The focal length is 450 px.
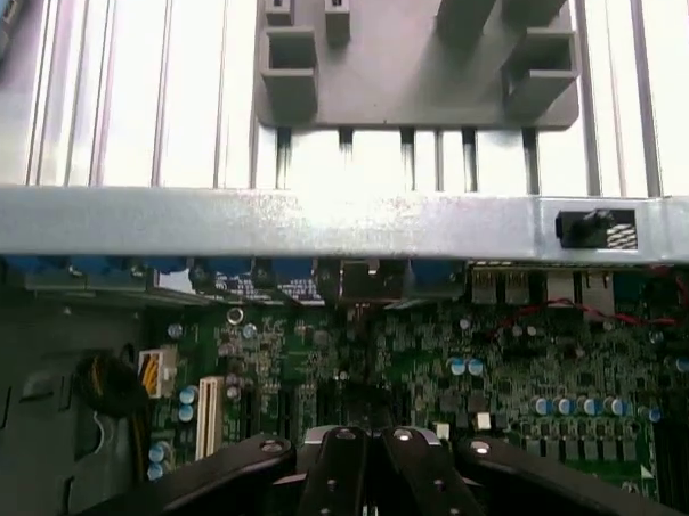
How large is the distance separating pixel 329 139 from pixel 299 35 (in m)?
0.063

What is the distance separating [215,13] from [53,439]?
0.897 ft

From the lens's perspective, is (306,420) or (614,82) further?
(614,82)

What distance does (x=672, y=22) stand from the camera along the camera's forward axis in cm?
30.8

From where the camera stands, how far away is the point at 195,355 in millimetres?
248

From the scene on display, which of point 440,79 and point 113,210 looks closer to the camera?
point 113,210

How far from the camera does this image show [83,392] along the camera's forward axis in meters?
0.184

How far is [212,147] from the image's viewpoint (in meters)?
0.289

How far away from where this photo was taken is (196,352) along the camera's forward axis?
24.8 centimetres

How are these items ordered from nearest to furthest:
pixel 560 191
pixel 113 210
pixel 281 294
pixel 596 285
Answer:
pixel 113 210
pixel 281 294
pixel 596 285
pixel 560 191

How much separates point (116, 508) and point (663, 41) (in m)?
0.394

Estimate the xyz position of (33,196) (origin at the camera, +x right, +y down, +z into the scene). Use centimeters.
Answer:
(-7.5, -1.5, 10.7)

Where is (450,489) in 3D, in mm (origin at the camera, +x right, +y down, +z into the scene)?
(20, 44, 84)

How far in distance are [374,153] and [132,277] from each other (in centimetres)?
18.4

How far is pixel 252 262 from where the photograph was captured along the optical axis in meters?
0.144

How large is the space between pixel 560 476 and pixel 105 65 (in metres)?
0.338

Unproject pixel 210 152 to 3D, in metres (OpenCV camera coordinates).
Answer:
(-0.086, -0.068, 0.288)

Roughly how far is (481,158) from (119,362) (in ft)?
0.783

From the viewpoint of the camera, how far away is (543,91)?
0.265 meters

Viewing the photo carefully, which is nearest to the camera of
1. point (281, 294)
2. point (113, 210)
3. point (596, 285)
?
point (113, 210)

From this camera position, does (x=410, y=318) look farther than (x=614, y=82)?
No

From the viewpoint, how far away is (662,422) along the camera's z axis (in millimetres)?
241

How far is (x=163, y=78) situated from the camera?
29.7 centimetres
